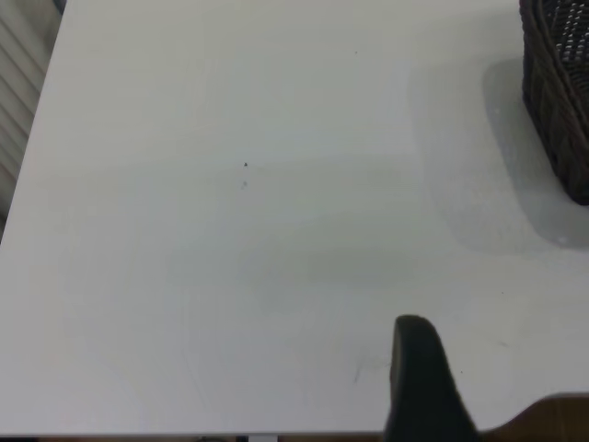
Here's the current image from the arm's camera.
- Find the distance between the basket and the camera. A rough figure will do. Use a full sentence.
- From where the picture was taken, the basket is about 413 millimetres away.
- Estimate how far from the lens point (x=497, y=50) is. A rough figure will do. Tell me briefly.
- The camera is separated from point (x=497, y=50) by 558 millimetres.
